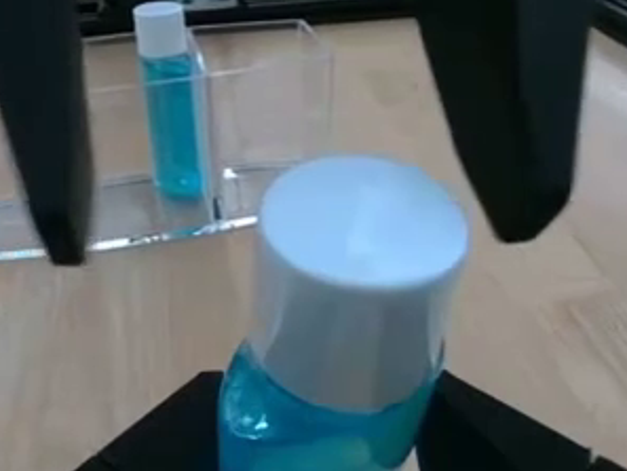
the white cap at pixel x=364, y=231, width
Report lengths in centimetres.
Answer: I'd estimate 2.0 centimetres.
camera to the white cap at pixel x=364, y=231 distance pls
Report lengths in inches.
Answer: Close to 2.8 inches.
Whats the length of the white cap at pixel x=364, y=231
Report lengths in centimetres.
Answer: 2.8 centimetres or so.
